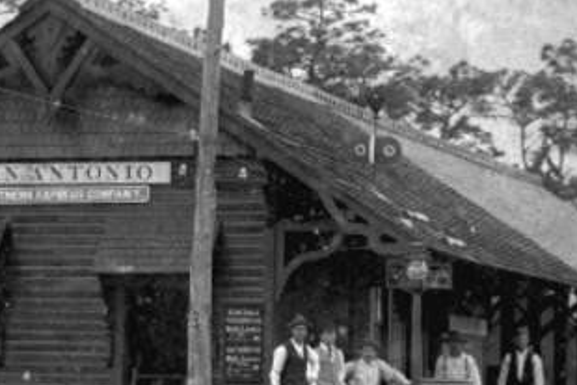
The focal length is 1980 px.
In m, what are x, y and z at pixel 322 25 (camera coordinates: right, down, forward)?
(1.00, -4.89, 57.77)

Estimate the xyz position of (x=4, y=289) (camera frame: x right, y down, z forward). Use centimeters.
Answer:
(-330, 113, 2292)

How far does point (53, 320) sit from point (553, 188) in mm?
46779

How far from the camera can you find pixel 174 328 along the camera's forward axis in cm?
2288

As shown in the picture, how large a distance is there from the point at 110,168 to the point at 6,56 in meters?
1.77

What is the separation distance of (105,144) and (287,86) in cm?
860

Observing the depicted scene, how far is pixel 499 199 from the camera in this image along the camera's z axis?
115 ft

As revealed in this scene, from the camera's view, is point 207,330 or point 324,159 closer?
point 207,330

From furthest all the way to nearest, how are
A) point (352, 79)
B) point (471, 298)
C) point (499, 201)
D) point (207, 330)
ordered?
point (352, 79)
point (499, 201)
point (471, 298)
point (207, 330)

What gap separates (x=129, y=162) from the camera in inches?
897

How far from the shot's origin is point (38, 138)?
23021 millimetres

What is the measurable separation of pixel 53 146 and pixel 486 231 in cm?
706

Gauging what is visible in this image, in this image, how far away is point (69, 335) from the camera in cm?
2279

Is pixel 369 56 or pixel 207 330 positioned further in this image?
pixel 369 56

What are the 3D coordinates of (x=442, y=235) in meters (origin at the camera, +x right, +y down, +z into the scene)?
(1.74, 0.48, 22.54)

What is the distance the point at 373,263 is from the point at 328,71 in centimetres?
3310

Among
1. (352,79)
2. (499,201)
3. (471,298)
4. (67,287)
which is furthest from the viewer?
(352,79)

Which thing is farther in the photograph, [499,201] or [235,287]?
[499,201]

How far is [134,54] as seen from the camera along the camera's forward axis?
22041 millimetres

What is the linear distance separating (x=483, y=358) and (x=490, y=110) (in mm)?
38424

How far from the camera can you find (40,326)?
2287 cm

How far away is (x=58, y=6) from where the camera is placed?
22.3 meters

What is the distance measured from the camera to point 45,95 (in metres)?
22.8
